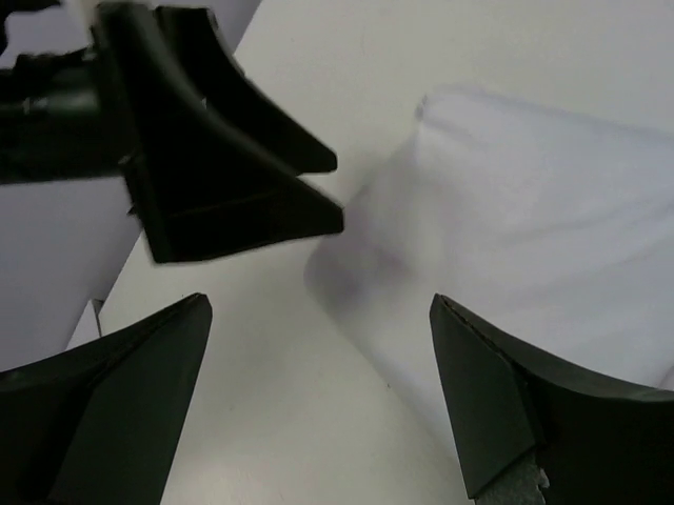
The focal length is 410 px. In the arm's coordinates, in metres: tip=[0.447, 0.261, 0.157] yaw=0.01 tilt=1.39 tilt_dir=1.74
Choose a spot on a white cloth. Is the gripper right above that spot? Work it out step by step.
White cloth: at (528, 213)
Where the gripper would land: (487, 362)
Error right in the picture: about 0.041 m
Error up in the picture: about 0.084 m
Picture right, in the arm's axes = (cos(yaw), sin(yaw)) = (cos(0.01), sin(0.01)) = (1.000, 0.010)
Picture up, in the arm's axes = (-sin(yaw), cos(yaw)) = (-0.010, 1.000)
Move = error right * picture right + error up * picture up = 0.041 * (1.000, 0.010) + 0.084 * (-0.010, 1.000) = (0.040, 0.084) m
Target = tip + move = (0.447, 0.261) + (0.040, 0.084) = (0.487, 0.345) m
Distance to move = sqrt(0.040^2 + 0.084^2) = 0.093 m
Lined up (within 0.02 m)? 0.093 >= 0.02, so no
